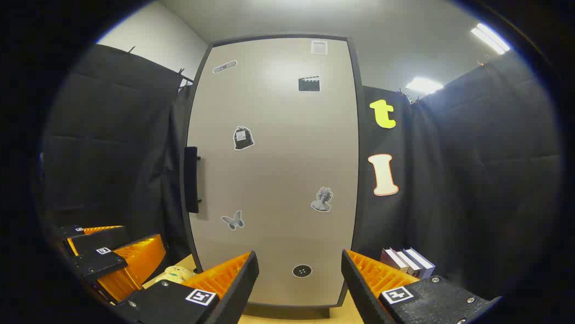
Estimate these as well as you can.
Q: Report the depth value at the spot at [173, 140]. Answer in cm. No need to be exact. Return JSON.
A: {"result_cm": 99}
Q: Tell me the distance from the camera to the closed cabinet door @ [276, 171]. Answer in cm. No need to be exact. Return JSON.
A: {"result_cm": 32}
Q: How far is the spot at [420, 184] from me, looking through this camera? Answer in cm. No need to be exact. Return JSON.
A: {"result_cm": 75}
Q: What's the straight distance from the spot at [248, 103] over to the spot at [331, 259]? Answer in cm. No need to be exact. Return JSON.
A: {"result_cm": 41}
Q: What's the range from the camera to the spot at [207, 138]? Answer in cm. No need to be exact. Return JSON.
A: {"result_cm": 34}
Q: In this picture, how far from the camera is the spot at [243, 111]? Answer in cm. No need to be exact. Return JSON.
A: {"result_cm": 33}
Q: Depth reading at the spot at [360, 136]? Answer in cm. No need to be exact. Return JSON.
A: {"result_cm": 30}
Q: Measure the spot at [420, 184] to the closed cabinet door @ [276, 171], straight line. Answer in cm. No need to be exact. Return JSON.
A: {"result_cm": 88}
